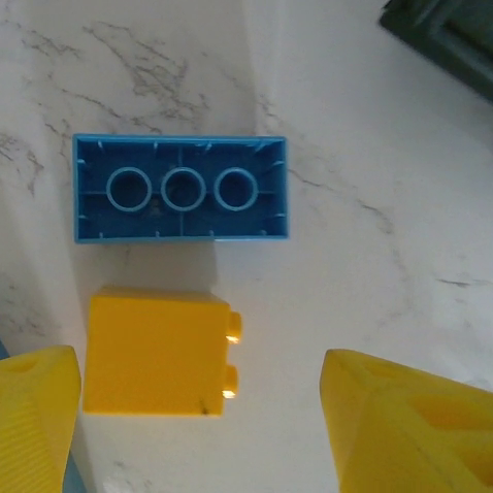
The vertical direction in the picture that takes the yellow lego near (158, 343) to the long blue lego near (143, 188) is up.
With the camera unmoved, the horizontal direction the long blue lego near (143, 188) must move in to be centred is right.
To line up with the yellow lego near (158, 343), the gripper should sidestep left.
